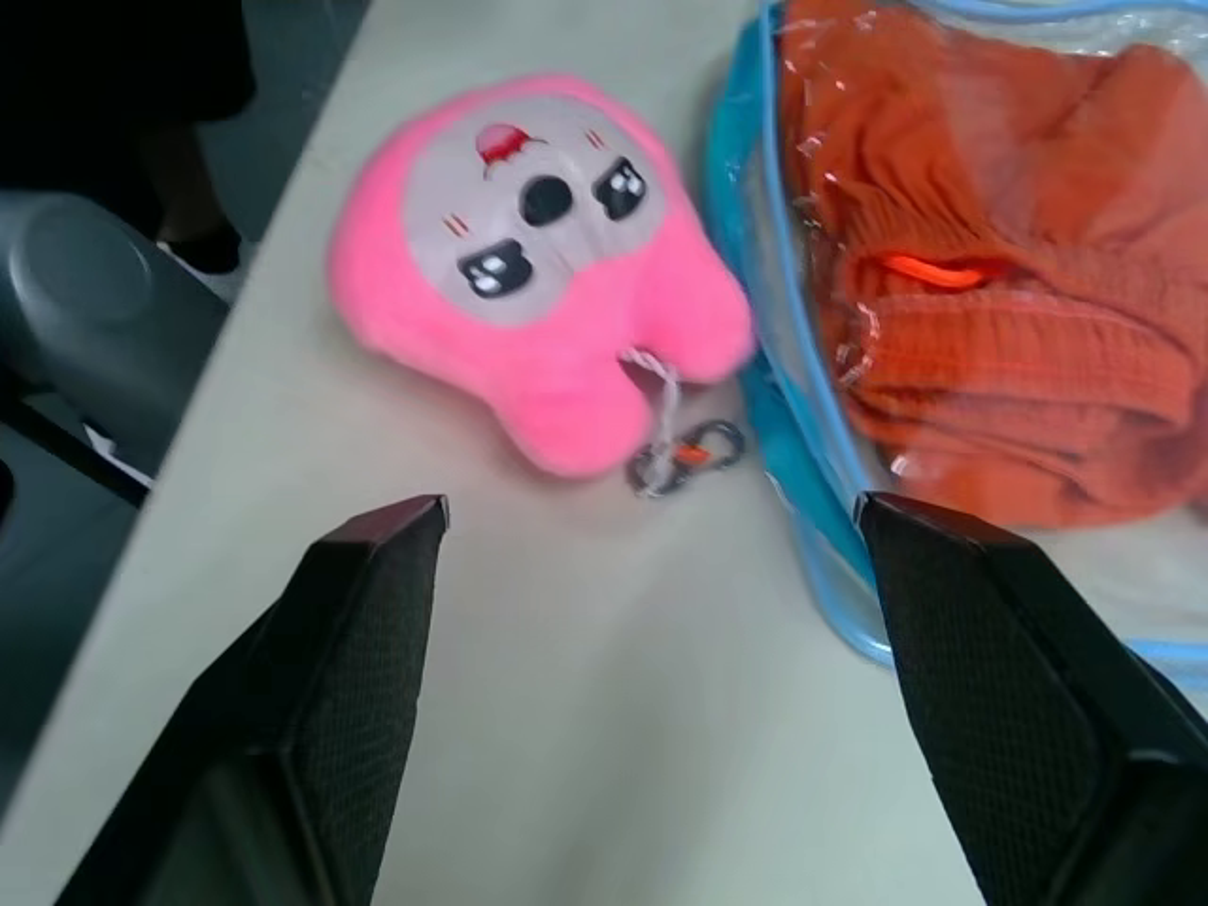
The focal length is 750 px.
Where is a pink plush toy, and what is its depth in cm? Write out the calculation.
Pixel: (521, 250)
Edge pixels: (412, 123), (650, 409)
Apparent size = √((650 - 412)² + (409 - 123)²) = 372 px
Actual size ≈ 8.8 cm
Distance = focal length · actual size / apparent size = 750 · 8.8 / 372 = 17.7 cm
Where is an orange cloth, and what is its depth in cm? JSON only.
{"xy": [1029, 397], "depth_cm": 18.5}
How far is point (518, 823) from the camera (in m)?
0.148
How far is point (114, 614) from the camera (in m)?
0.161
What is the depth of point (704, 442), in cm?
20.1
